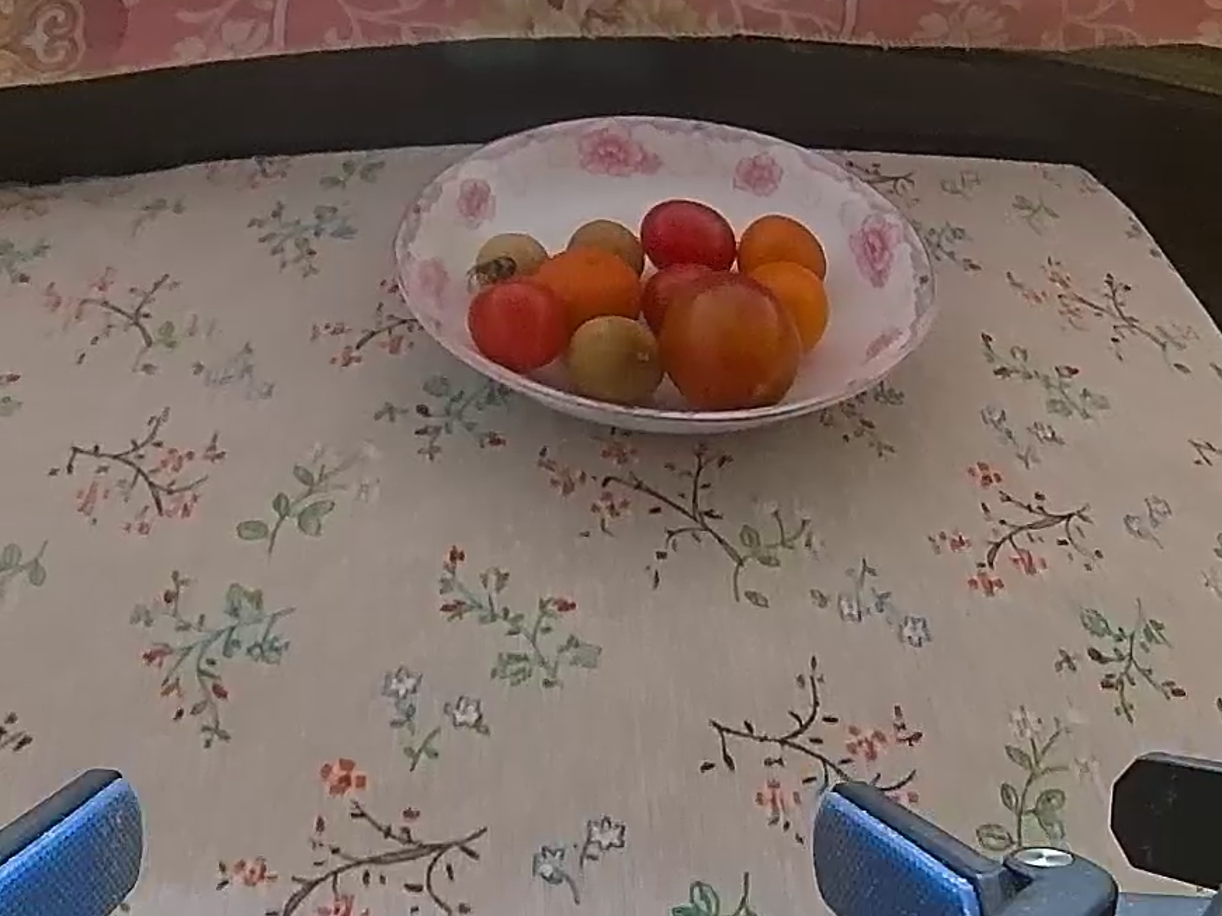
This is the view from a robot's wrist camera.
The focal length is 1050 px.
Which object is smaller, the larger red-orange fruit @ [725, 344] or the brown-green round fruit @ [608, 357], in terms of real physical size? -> brown-green round fruit
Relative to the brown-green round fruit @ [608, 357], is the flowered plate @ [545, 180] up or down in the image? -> up
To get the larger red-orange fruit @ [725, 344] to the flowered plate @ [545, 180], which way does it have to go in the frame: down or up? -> up
